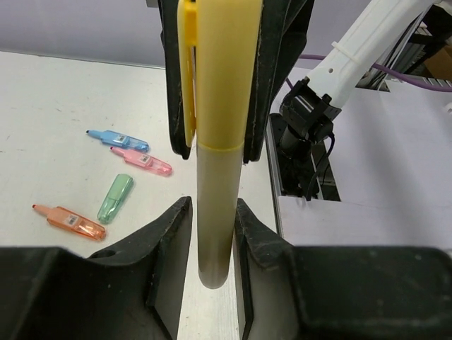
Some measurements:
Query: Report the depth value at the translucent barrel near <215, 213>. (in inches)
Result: 3.9
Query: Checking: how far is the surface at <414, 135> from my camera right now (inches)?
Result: 25.5
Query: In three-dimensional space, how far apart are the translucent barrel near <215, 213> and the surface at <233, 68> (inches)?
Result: 2.1
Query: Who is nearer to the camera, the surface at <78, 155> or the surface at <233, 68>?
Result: surface at <233, 68>
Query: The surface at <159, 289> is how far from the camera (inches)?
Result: 3.1
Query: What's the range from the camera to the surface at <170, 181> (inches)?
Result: 18.7
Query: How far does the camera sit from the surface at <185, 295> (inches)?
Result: 14.6
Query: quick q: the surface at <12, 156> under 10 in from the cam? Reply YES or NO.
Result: NO
